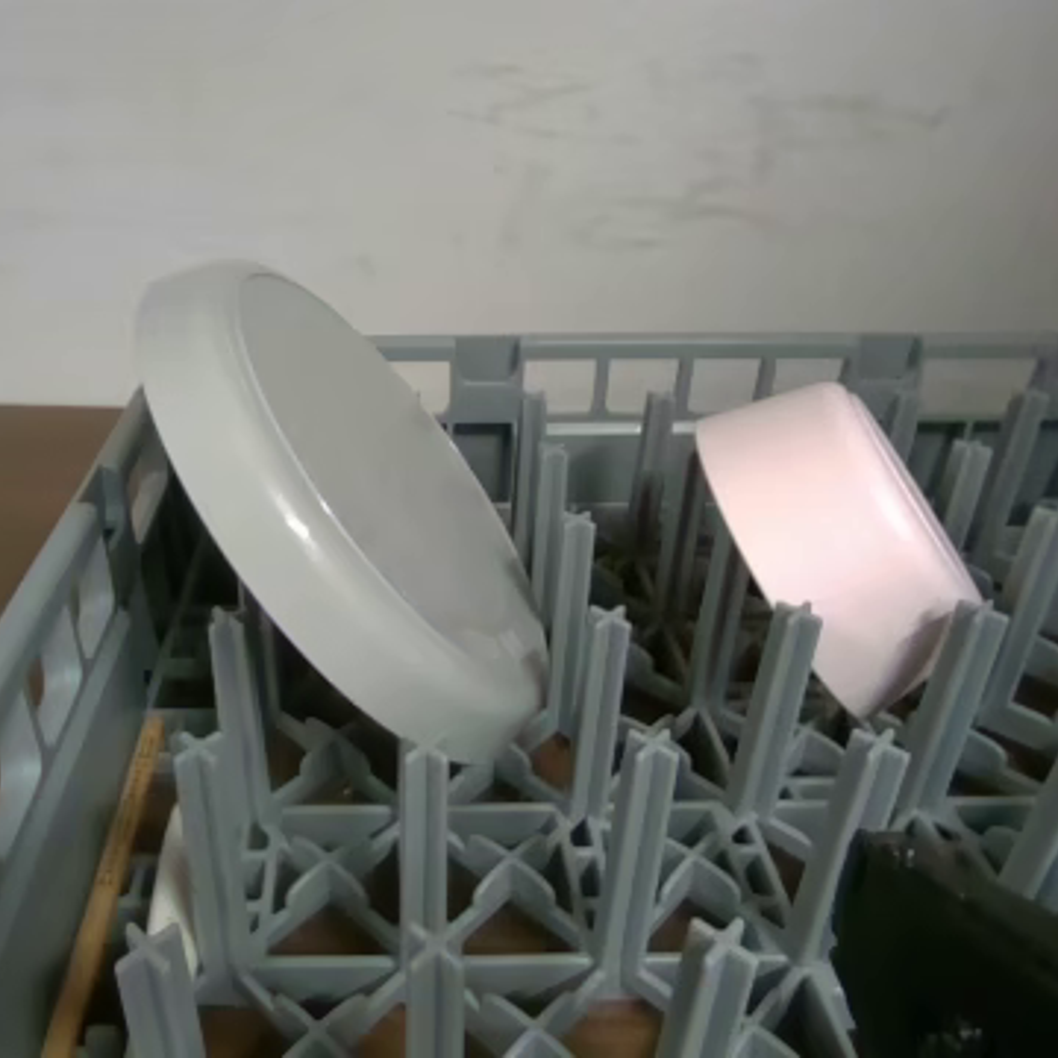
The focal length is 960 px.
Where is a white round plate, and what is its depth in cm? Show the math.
Location: (345, 504)
Endpoints: (180, 277), (510, 739)
Span in the image = sqrt((510 - 180)^2 + (739 - 277)^2) = 568 px
Actual span: about 16.1 cm
Depth = focal length * actual span / span in the image = 960 * 16.1 / 568 = 27.2 cm
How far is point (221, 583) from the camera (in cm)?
42.4
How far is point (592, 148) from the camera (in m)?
0.55
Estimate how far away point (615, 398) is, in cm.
59.2
